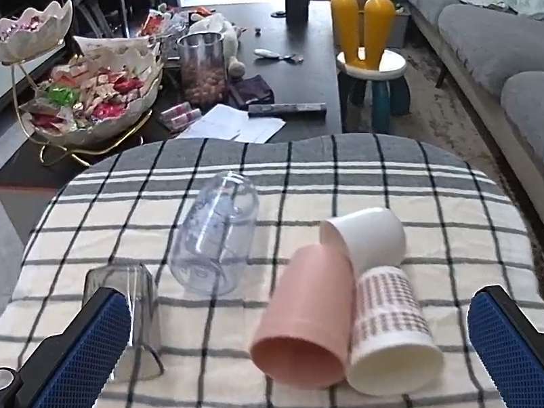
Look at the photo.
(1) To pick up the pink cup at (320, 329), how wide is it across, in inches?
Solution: It's about 2.5 inches across.
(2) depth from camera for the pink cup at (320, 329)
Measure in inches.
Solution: It's about 10.9 inches away.
